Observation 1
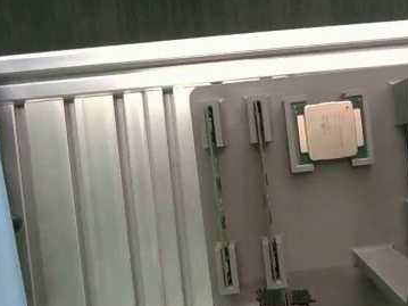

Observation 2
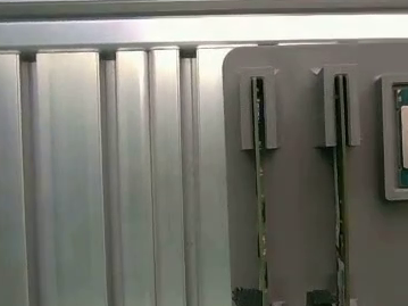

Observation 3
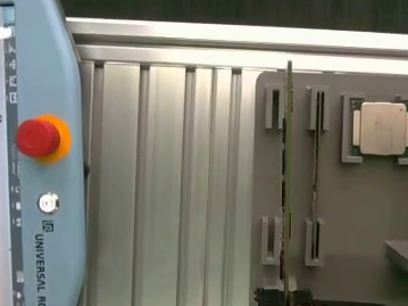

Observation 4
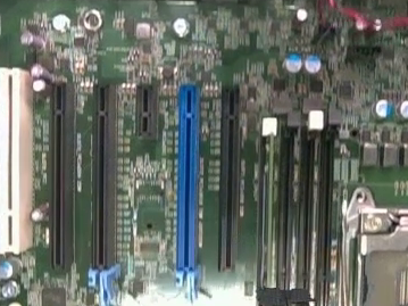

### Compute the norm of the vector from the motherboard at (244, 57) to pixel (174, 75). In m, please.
0.036 m

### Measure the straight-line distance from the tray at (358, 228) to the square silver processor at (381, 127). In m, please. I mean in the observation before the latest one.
0.088 m

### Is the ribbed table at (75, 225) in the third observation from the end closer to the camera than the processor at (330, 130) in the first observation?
yes

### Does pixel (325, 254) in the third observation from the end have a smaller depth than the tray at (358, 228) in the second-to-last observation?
yes

